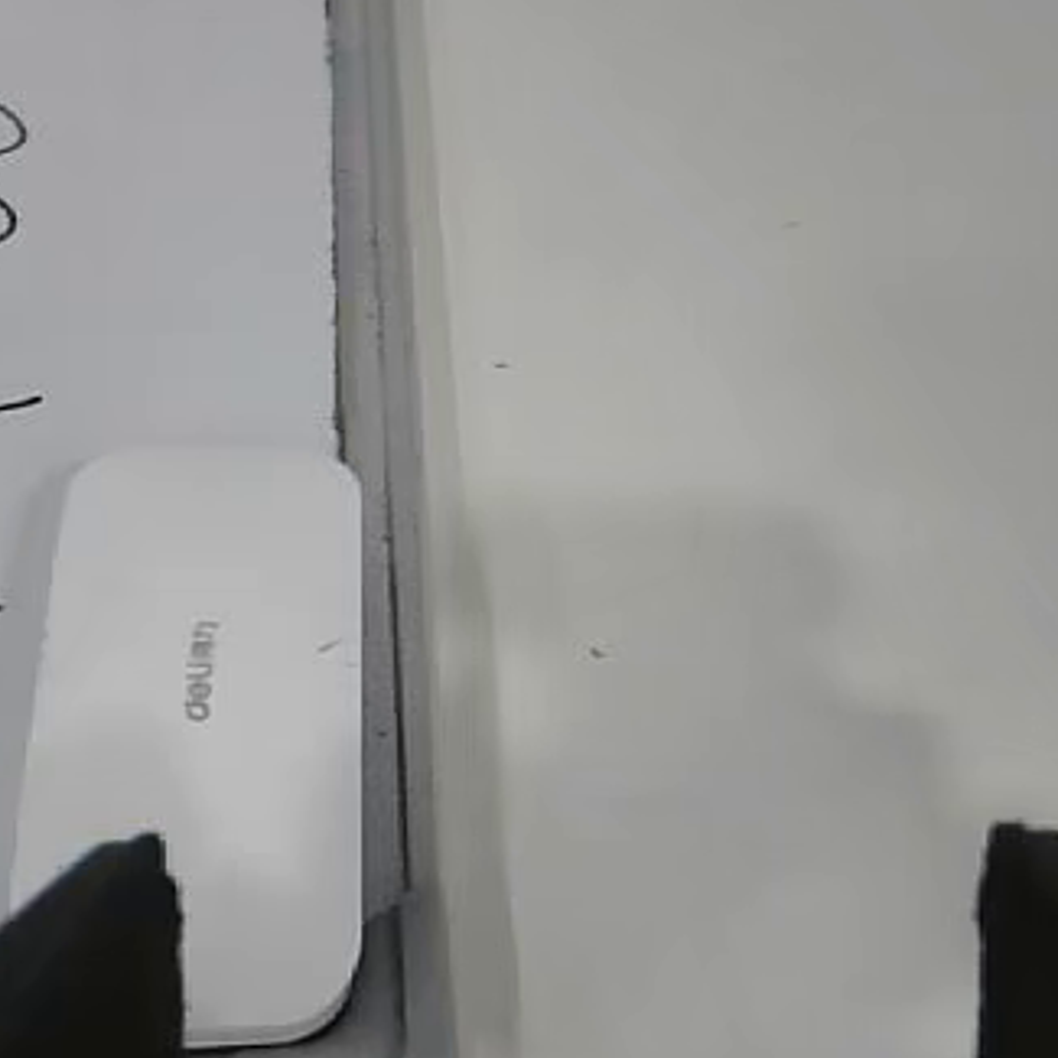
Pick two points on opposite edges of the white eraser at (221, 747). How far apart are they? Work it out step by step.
Actual size ≈ 6.0 cm
Edges: (30, 747), (359, 747)
Size in the image = 359 - 30 = 329 px
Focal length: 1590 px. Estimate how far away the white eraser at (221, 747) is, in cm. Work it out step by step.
Distance from the camera = focal length * actual size / size in the image = 1590 * 6.0 / 329 = 29.0 cm
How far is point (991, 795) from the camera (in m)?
0.374
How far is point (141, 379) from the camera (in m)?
0.397
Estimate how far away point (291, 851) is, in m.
0.295
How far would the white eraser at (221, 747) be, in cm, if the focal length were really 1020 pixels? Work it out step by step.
Distance from the camera = focal length * actual size / size in the image = 1020 * 6.0 / 329 = 18.6 cm
